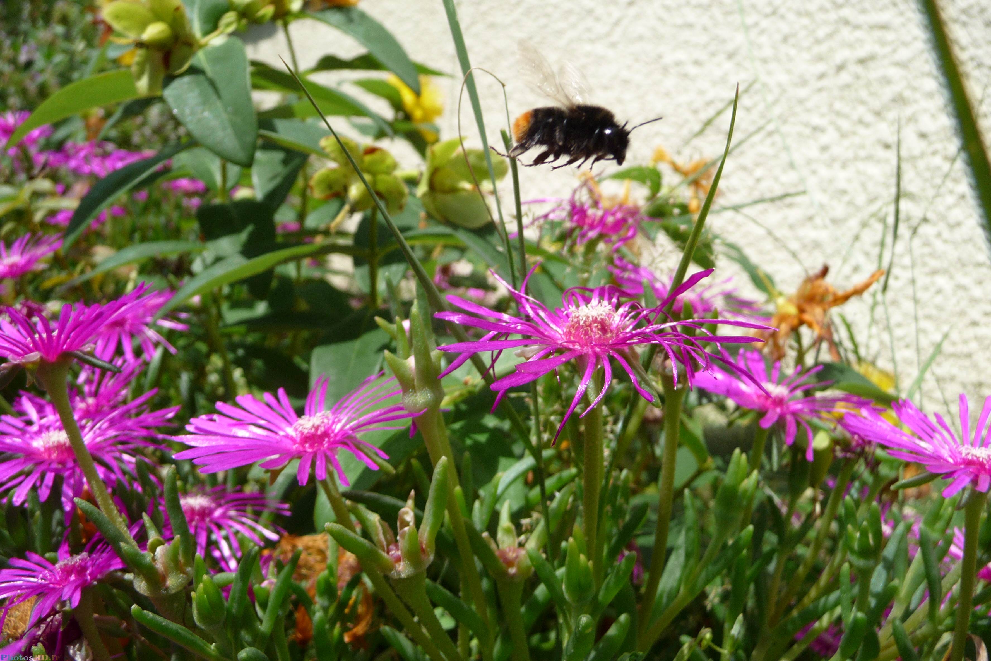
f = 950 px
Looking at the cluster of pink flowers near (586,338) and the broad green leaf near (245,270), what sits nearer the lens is the cluster of pink flowers.
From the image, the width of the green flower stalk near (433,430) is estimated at 0.003 metres.
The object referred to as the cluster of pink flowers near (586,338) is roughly 0.044 metres long.
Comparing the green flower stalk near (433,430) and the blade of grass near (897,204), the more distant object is the blade of grass.
